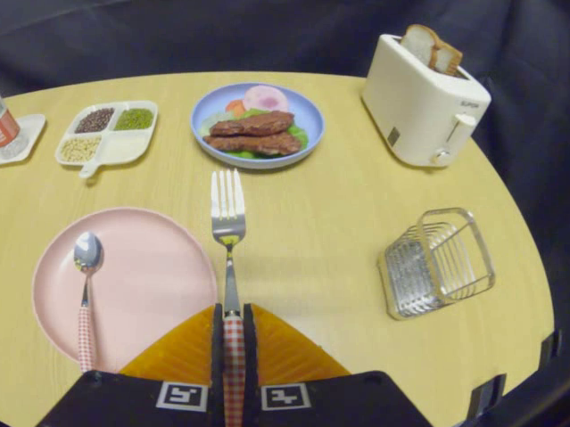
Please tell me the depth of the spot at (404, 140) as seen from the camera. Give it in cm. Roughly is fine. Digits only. 39
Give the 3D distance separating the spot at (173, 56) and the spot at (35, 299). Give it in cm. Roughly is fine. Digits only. 64
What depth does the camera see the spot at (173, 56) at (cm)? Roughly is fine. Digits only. 54
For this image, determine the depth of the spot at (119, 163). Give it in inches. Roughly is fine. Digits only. 13
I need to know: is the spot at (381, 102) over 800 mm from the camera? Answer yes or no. no
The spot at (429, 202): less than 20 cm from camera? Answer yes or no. no
